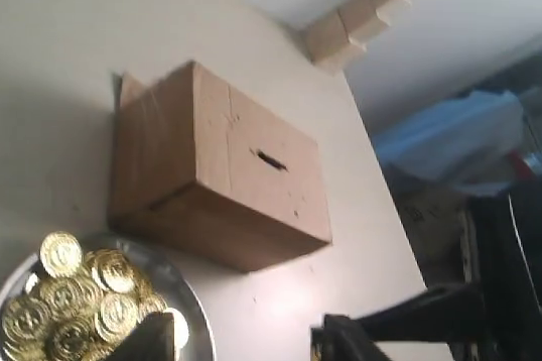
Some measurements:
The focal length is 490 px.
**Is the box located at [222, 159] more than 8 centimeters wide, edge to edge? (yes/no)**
Yes.

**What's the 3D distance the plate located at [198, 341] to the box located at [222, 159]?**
16.3 centimeters.

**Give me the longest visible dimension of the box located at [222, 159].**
22.2 centimeters.

